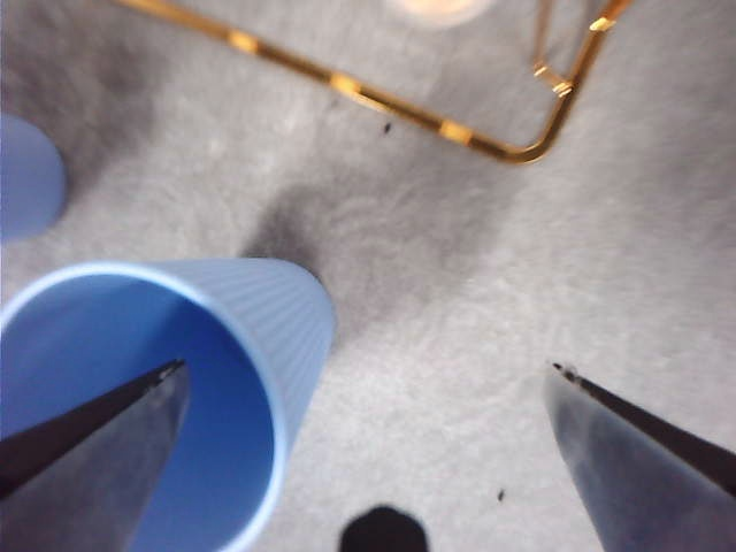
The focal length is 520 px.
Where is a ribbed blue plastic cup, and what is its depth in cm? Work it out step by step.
Position in the image: (31, 167)
Endpoints: (32, 125), (32, 235)
Size in pixels = 235 - 125 = 110 px
Real size ~ 4.7 cm
Depth = focal length * real size / size in pixels = 520 * 4.7 / 110 = 22.2 cm
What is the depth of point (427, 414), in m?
0.23
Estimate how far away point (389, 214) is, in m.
0.22
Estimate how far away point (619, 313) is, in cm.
21.2
